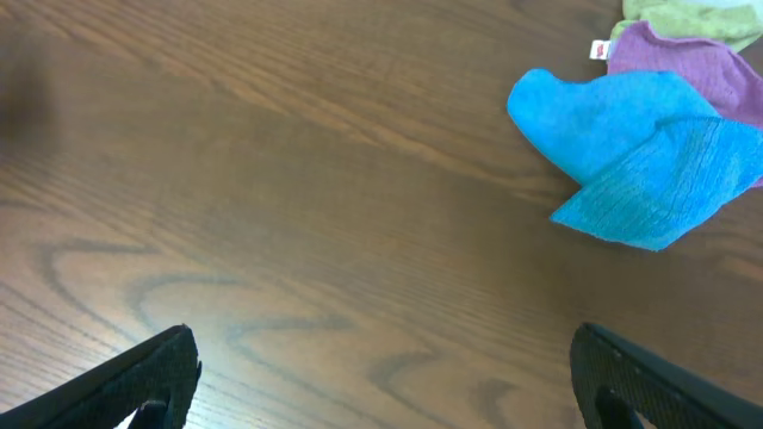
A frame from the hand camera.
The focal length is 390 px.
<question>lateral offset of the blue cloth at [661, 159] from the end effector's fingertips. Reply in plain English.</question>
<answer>The TCP must translate sideways to align with the blue cloth at [661, 159], by 28 cm to the right.</answer>
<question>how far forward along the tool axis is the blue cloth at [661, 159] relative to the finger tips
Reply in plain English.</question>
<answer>Along the gripper's pointing direction, the blue cloth at [661, 159] lies ahead of the fingertips by 29 cm.</answer>
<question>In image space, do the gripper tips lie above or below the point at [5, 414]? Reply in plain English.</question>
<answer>The gripper tips appear above the point at [5, 414] in the image.</answer>
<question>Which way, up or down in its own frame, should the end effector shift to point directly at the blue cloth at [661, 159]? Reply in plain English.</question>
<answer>For pointing at the blue cloth at [661, 159], the required vertical shift in gripper coordinates is down.</answer>
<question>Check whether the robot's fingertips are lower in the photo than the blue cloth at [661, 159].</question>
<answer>Yes.</answer>
